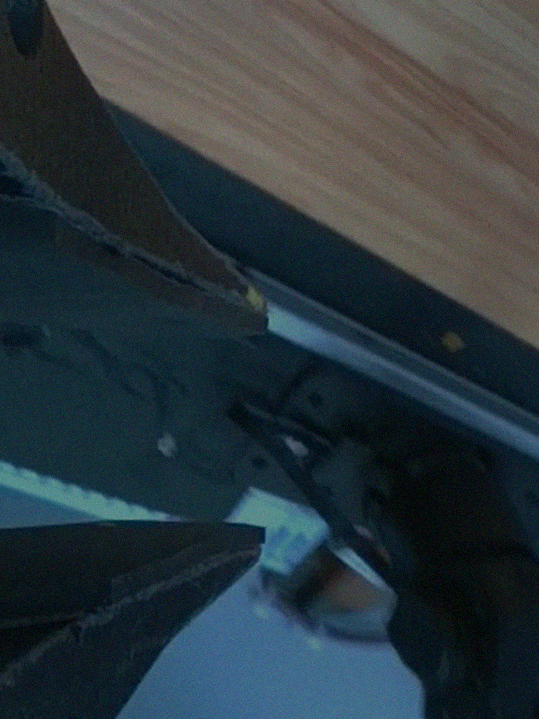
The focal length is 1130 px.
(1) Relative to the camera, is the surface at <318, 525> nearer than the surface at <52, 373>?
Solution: No.
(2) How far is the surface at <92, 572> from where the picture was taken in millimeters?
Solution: I'd estimate 111 millimeters.
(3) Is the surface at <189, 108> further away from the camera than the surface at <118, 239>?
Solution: Yes.
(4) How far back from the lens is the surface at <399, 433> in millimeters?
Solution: I'd estimate 502 millimeters.
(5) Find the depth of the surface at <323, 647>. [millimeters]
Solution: Somewhere near 600 millimeters.
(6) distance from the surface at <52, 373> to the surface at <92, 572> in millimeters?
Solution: 341 millimeters
